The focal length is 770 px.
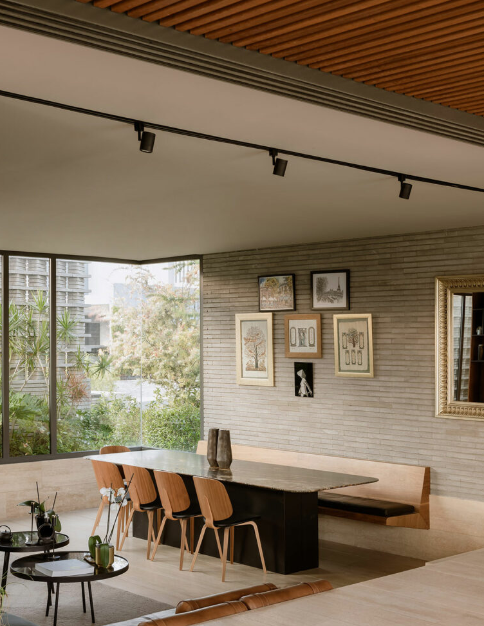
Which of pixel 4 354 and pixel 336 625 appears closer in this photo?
pixel 336 625

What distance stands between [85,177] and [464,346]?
3734mm

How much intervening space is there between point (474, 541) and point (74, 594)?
3425 mm

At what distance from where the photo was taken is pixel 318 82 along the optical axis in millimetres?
3131

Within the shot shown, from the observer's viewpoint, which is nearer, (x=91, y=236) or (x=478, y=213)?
(x=478, y=213)

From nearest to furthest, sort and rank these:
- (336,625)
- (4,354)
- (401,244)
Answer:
(336,625), (401,244), (4,354)

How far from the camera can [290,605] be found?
3103 mm

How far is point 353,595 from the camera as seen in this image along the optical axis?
10.6ft

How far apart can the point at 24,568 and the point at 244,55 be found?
3.80m

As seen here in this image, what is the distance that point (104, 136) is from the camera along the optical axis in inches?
151

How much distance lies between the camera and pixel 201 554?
7.29 meters

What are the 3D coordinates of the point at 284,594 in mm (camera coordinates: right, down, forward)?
(177, 1182, 3214)

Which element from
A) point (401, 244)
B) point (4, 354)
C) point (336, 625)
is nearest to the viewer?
point (336, 625)

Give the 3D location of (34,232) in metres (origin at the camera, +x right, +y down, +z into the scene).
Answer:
(-2.02, -0.78, 7.50)

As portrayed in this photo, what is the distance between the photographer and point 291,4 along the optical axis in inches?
98.0

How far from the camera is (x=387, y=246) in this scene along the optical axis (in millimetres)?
7512

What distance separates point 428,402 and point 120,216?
3.26m

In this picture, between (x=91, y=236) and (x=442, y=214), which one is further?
(x=91, y=236)

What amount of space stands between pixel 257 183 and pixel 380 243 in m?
2.83

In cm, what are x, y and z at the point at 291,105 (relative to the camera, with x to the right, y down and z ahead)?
(21, -87, 324)

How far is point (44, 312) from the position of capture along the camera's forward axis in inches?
370

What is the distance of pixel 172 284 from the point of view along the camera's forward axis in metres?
9.95

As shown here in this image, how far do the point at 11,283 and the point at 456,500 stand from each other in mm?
5588
